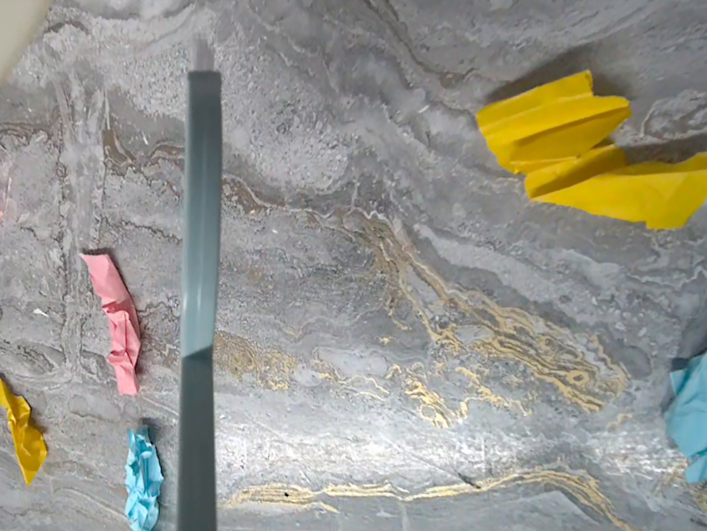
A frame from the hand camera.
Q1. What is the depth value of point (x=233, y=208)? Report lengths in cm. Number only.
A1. 31.8

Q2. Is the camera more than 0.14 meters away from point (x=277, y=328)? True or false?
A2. true

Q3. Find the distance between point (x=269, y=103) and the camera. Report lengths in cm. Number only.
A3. 30.4

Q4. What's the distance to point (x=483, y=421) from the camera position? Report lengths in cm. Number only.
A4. 30.3

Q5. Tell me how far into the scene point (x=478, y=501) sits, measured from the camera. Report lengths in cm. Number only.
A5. 30.9

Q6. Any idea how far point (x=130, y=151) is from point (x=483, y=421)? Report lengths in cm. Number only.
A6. 25.5

